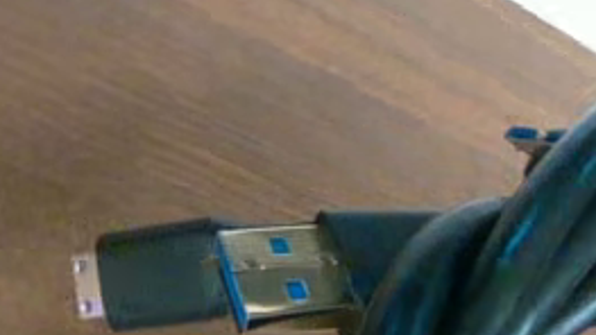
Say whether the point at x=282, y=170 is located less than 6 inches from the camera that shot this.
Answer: nope
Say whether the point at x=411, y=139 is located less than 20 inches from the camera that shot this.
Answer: yep
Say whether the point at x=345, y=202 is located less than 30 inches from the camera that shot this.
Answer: yep
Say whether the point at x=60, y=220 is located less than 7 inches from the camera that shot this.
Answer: nope
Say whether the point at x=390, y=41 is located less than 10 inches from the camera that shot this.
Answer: nope
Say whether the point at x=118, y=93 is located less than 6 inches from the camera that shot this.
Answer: nope
